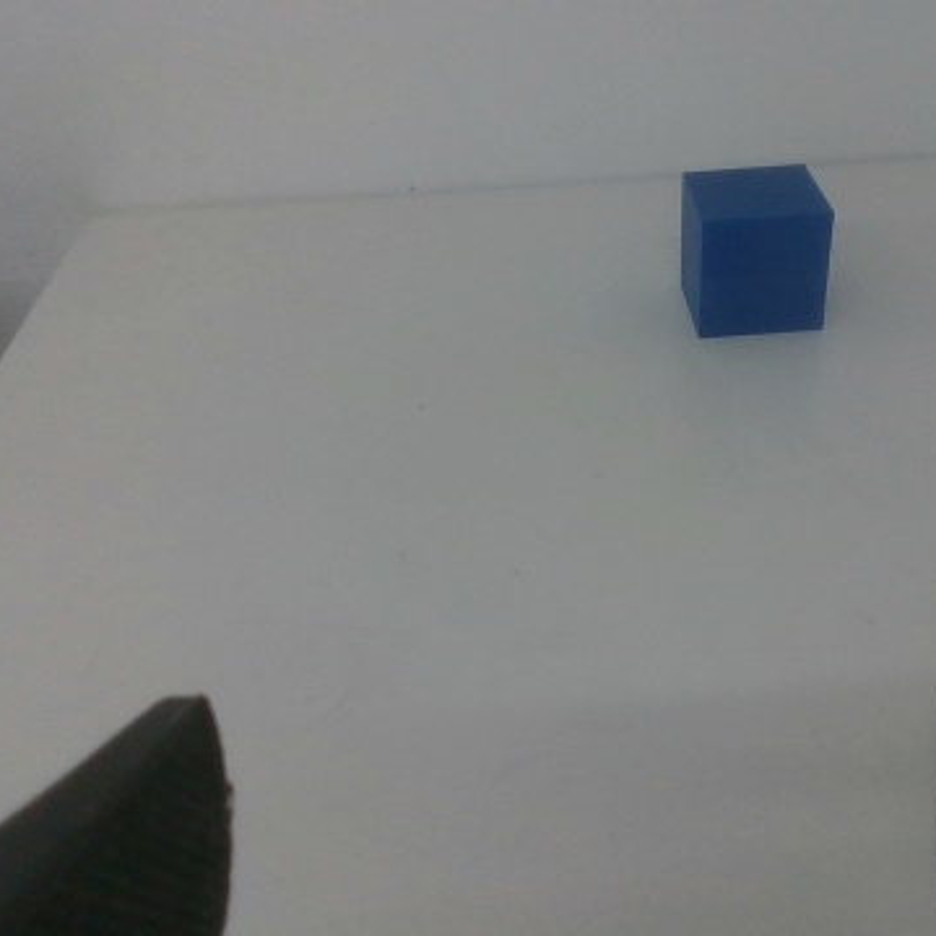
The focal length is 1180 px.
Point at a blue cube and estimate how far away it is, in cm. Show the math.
Pixel: (755, 209)
Endpoints: (752, 171), (763, 331)
Size in pixels = √((763 − 752)² + (331 − 171)²) = 160 px
Physical size ≈ 6.3 cm
Distance = focal length × physical size / size in pixels = 1180 × 6.3 / 160 = 46.5 cm
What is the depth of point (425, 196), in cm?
61.3
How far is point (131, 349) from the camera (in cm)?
49.2
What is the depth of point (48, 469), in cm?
42.2
